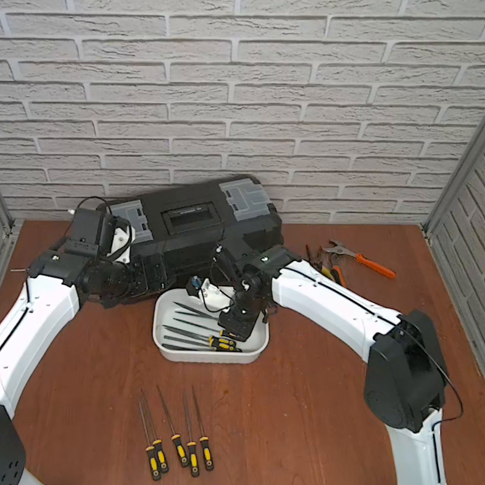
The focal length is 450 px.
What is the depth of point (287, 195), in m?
1.196
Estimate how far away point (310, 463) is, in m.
0.842
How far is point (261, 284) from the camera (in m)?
0.679
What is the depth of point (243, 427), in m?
0.882
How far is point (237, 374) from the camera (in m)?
0.955
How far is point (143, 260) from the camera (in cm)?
74.4
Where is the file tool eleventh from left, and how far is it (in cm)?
(219, 346), 97.0 cm
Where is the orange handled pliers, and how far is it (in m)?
(335, 250), 1.166 m
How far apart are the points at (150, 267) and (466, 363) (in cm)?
73.2
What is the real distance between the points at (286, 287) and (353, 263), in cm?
58.5
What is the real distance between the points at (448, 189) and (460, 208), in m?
0.059
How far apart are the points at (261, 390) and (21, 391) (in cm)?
56.6
